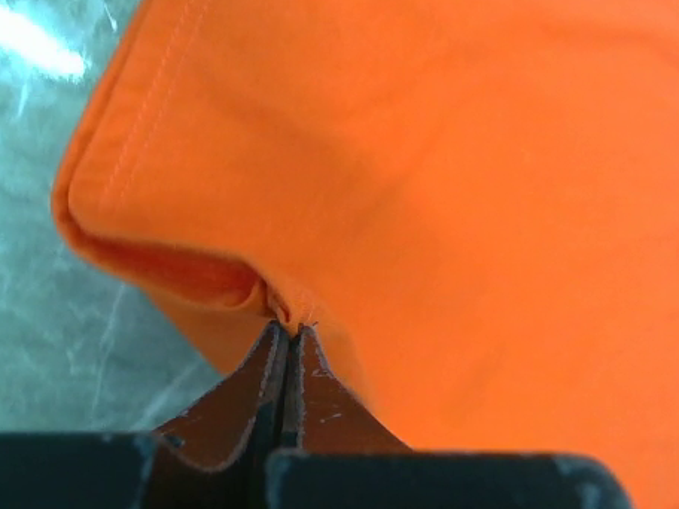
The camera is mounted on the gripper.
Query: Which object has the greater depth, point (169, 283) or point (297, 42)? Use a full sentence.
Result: Depth comparison of point (169, 283) and point (297, 42): the farther is point (297, 42).
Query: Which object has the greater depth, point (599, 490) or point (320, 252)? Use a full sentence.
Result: Depth comparison of point (599, 490) and point (320, 252): the farther is point (320, 252).
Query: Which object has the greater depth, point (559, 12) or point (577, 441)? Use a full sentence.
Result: Depth comparison of point (559, 12) and point (577, 441): the farther is point (577, 441).
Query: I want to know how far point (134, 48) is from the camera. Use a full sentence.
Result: The camera is separated from point (134, 48) by 19.0 cm.
